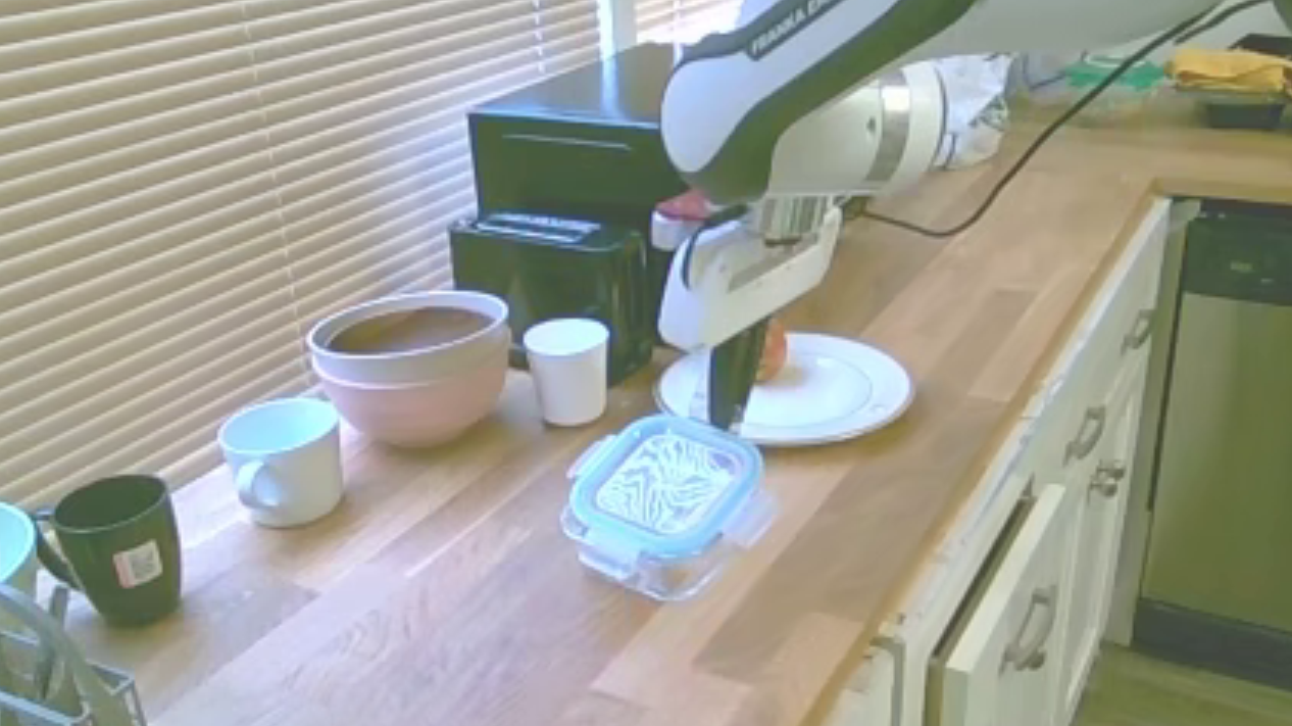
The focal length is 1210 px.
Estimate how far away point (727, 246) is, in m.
0.82
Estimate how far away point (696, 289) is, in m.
0.81
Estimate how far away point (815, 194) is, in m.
0.73
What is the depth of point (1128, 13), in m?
0.53
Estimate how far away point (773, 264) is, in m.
0.88
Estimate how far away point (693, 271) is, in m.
0.81
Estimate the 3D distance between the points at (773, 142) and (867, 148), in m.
0.07
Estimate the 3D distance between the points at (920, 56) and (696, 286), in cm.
26.2
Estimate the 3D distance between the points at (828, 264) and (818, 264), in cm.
1.6
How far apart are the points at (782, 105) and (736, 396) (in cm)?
32.8
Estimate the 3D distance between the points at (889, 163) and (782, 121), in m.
0.11
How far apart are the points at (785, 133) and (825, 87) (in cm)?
5.2
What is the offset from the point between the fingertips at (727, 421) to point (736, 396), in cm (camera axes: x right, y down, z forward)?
0.5, -1.9, -3.0
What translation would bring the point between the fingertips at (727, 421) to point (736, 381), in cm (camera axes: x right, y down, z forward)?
0.4, -3.1, -3.8
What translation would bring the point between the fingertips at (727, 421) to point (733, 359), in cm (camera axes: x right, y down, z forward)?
0.1, -4.7, -4.8
